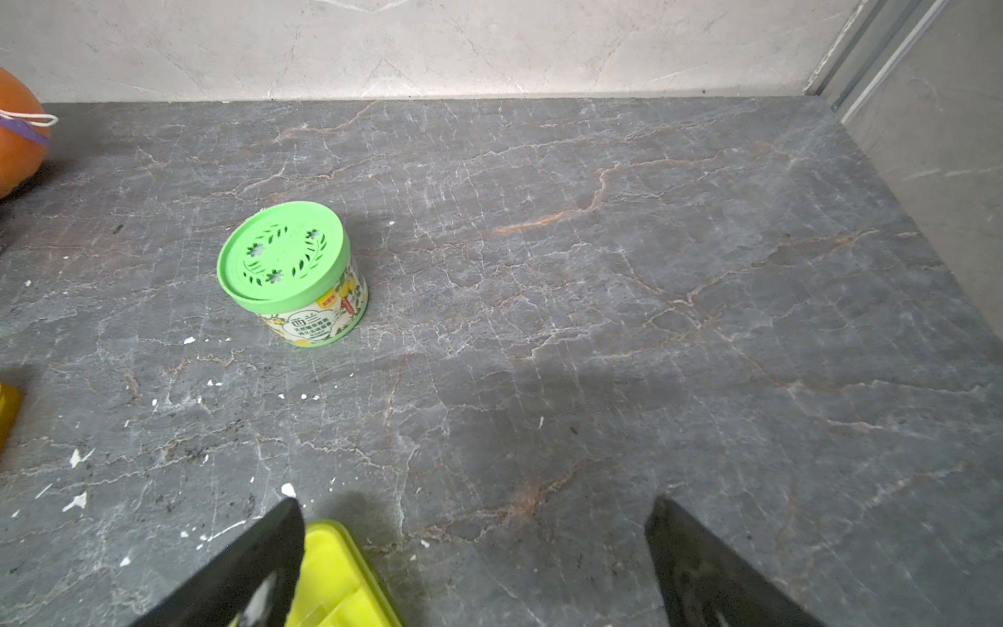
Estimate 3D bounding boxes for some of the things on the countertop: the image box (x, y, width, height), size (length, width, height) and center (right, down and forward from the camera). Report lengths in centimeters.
1. green lidded air freshener: [217, 201, 151, 146]; [6.9, 6.6, 5.2]; [-12.0, -1.8, 21.1] cm

